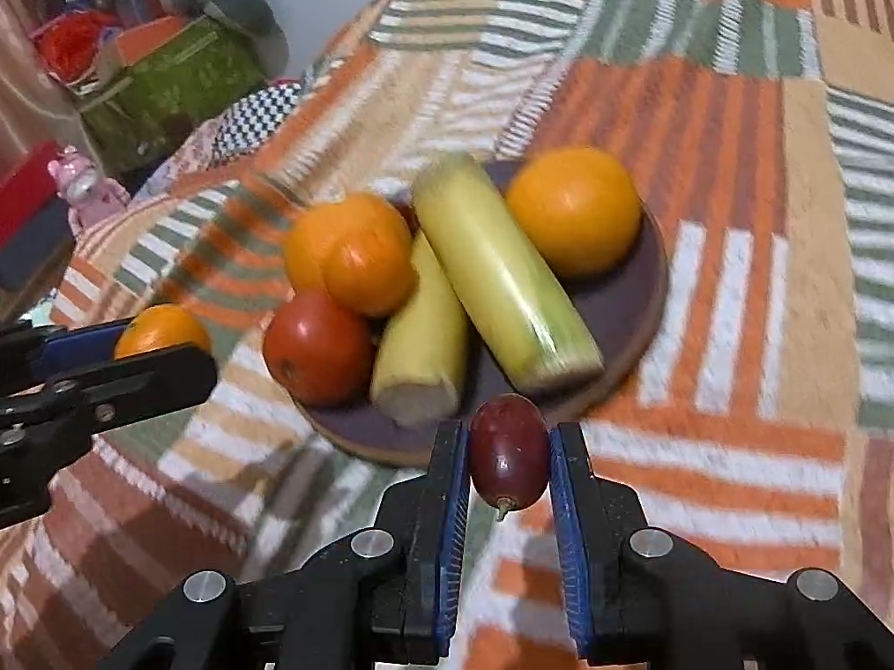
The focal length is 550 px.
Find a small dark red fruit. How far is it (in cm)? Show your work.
Position in the image: (506, 430)
Edges: (508, 394), (508, 511)
Span in pixels = 511 - 394 = 117 px
Real span: about 2.6 cm
Distance = focal length * real span / span in pixels = 550 * 2.6 / 117 = 12.2 cm
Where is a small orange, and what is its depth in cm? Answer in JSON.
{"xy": [163, 326], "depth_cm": 14.5}
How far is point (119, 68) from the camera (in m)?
1.09
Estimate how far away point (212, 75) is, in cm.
132.4
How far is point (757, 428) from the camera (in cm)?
18.5
